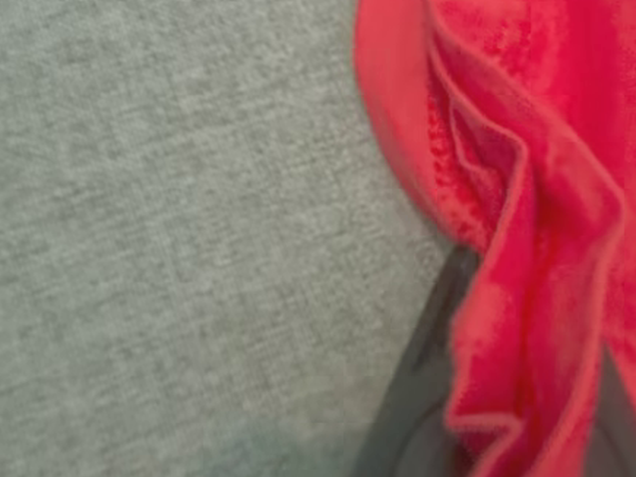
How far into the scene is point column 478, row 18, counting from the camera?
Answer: The camera is separated from point column 478, row 18 by 9.7 centimeters.
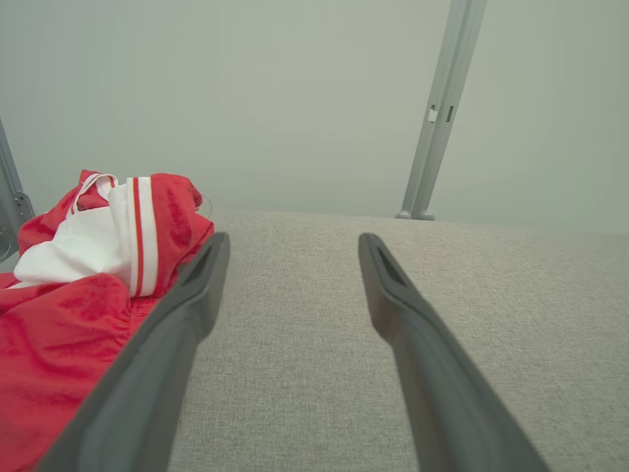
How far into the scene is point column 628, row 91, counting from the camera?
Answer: The camera is separated from point column 628, row 91 by 74.5 centimeters.
